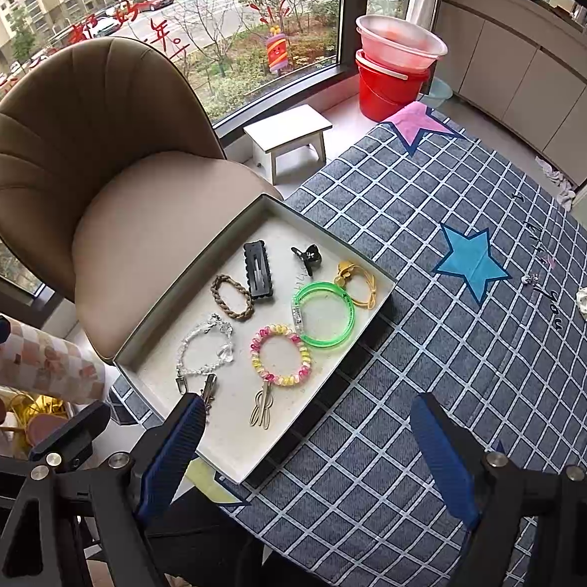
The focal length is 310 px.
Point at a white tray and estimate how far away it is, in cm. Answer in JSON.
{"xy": [233, 445], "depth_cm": 32.4}
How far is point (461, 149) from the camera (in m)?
0.47
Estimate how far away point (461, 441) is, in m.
0.09
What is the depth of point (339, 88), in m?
1.20
